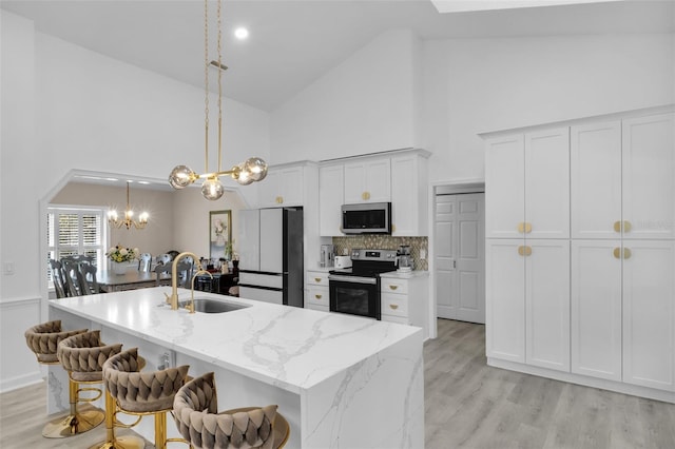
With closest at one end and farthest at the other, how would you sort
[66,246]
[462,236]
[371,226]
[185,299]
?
[185,299], [371,226], [462,236], [66,246]

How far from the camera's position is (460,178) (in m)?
4.67

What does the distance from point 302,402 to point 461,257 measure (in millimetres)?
4866

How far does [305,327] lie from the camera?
2217 millimetres

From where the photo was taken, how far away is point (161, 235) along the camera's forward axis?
9.46m

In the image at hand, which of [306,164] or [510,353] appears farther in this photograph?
[306,164]

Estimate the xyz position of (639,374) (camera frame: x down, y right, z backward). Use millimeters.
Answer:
(1244, 2501, -3170)

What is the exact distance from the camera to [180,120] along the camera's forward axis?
5035 mm

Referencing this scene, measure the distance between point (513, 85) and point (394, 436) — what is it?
3.98 meters

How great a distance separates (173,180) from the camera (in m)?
2.78

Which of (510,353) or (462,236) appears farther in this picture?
(462,236)

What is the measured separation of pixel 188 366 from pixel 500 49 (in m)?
4.52

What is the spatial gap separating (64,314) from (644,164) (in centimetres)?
490

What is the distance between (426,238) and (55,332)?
12.8 ft

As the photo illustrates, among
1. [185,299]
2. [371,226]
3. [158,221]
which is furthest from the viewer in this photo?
[158,221]

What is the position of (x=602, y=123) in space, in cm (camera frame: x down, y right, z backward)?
(-87, 228, -330)

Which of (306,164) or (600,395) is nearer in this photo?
(600,395)

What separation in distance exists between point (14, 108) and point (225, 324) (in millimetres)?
3124

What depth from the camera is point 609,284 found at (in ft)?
10.8

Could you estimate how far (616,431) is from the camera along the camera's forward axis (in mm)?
2674

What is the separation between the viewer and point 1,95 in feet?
11.4

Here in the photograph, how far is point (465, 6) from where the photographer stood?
3.86 meters

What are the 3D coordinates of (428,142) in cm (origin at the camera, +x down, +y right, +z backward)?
(-105, 117, -492)
